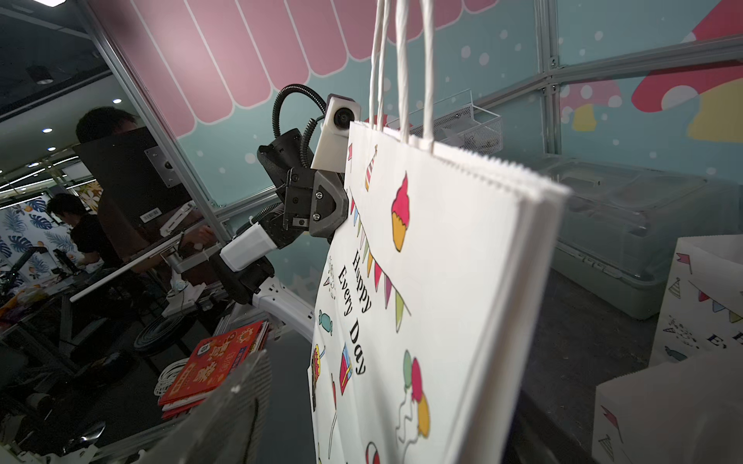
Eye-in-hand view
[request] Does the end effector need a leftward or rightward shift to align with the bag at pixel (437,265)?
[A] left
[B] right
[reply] B
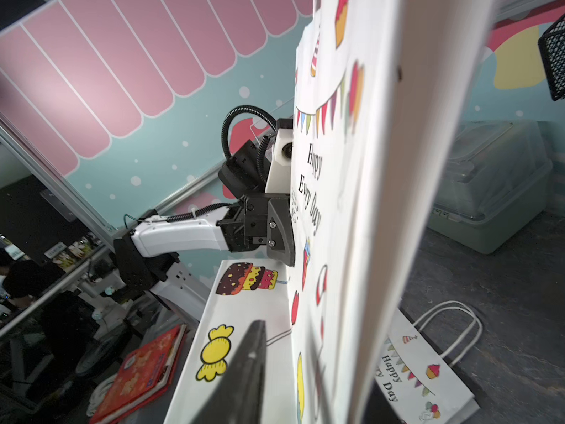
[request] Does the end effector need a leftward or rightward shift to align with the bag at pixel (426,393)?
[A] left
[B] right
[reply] B
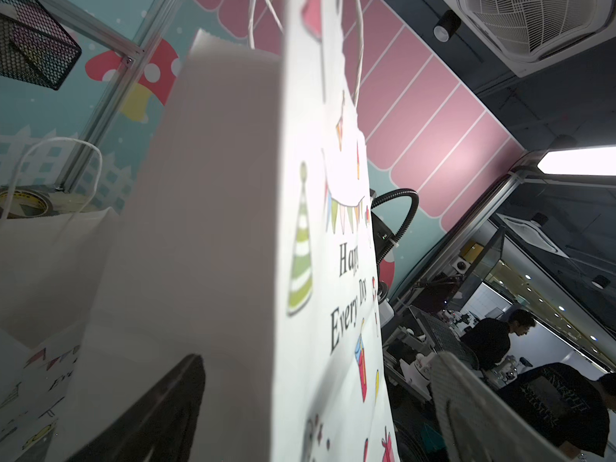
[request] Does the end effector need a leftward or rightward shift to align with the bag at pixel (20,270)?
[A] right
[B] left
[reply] B
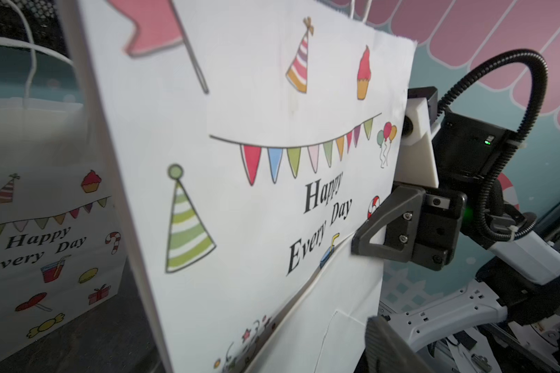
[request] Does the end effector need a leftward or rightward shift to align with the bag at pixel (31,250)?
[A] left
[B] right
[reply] A
